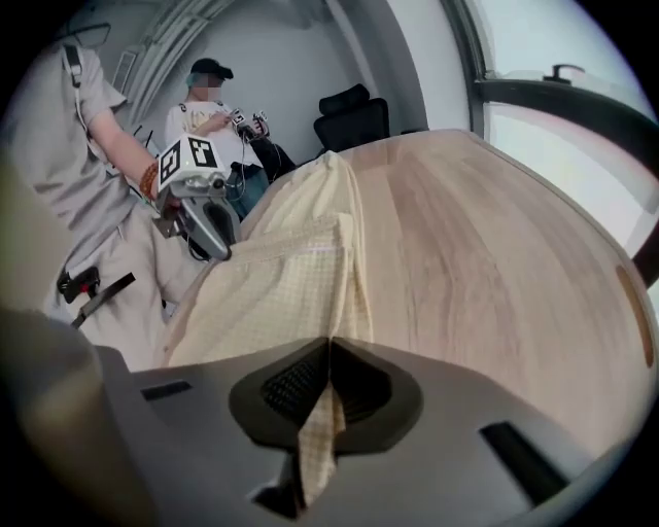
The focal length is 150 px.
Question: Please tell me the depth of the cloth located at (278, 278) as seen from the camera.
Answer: It's roughly 16.3cm from the lens.

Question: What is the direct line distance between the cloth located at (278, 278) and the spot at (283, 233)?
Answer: approx 7.3cm

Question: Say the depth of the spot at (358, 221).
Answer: Looks like 19.3cm.

